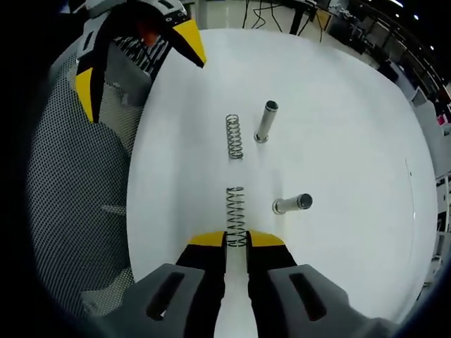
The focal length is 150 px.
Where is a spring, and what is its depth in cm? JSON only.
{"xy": [235, 215], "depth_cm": 14.5}
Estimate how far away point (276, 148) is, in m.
0.17
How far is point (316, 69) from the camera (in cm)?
24.1
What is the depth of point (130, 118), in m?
0.19
